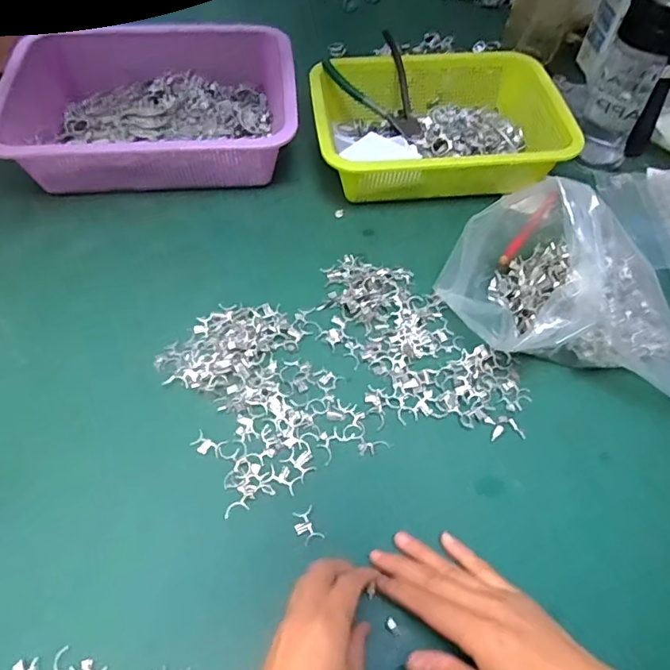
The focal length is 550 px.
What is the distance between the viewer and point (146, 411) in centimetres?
44.6

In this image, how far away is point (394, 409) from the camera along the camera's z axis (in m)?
0.45

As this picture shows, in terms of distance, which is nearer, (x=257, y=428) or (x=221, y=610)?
(x=221, y=610)

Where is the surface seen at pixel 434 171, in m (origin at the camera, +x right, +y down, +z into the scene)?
(0.105, -0.172, 0.575)

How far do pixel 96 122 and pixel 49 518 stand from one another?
421 mm

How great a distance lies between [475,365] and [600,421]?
0.11 m

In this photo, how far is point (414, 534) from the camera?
40.3 cm

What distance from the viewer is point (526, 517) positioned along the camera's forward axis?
0.42 meters

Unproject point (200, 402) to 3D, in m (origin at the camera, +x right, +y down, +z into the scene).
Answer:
(-0.110, 0.056, 0.447)

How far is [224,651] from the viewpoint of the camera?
35.4cm

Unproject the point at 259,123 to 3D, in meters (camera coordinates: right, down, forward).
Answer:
(-0.086, -0.244, 0.628)

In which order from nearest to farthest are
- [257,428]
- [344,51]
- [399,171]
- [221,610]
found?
[221,610] → [257,428] → [399,171] → [344,51]

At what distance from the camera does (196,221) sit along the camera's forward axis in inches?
22.68

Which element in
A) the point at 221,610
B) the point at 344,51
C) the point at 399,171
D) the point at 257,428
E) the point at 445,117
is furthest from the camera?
the point at 344,51

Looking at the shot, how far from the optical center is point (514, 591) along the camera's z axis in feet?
1.16

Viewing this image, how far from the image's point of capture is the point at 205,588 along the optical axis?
14.77 inches

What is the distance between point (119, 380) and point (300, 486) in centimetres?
18.1

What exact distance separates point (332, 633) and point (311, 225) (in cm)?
39.2

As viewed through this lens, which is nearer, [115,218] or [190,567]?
[190,567]

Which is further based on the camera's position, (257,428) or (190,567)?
(257,428)

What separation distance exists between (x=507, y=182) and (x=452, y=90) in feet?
0.58

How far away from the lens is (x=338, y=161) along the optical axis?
1.799 feet

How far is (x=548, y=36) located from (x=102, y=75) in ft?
1.92
